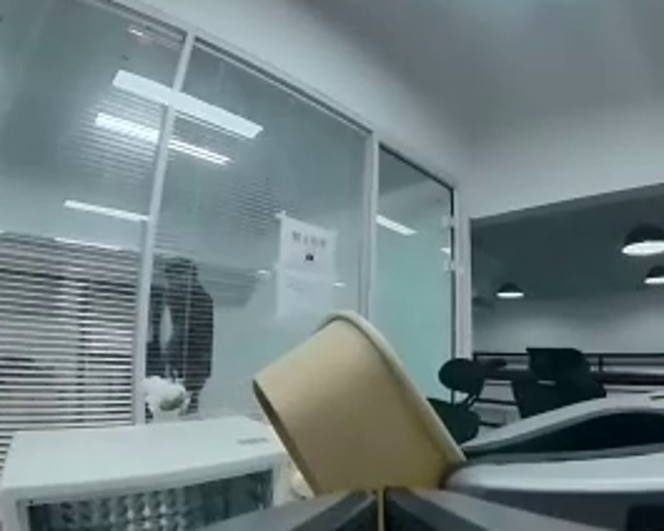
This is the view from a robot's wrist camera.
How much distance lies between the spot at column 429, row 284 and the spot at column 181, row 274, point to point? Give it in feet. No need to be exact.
Around 5 ft.
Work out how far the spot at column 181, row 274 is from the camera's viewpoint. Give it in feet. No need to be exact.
Around 4 ft.
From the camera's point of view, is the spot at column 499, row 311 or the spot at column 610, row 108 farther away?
The spot at column 499, row 311.
